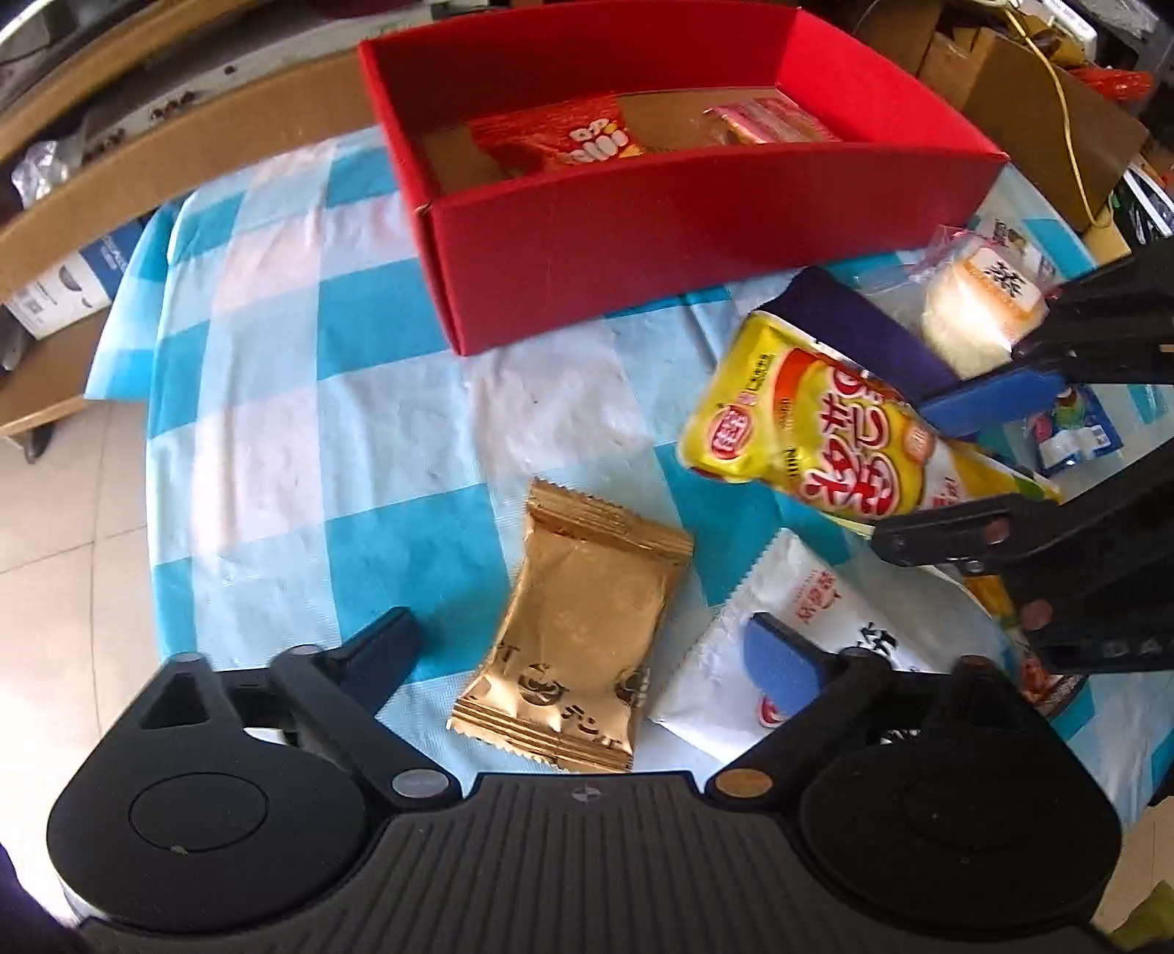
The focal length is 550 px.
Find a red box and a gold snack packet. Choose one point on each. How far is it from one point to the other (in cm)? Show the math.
Red box: at (523, 256), depth ≈ 15.7 cm
Gold snack packet: at (556, 693), depth ≈ 14.1 cm
Offset across the image ≈ 12.7 cm
Depth offset = 15.7 - 14.1 = 1.6 cm
Distance = √(offset across the image² + depth offset²) = √(12.7² + 1.6²) = 12.8 cm
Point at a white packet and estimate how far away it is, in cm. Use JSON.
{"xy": [711, 704], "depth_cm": 15.0}
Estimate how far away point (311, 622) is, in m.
0.152
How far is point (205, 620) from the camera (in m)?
0.149
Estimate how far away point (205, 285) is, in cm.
20.6
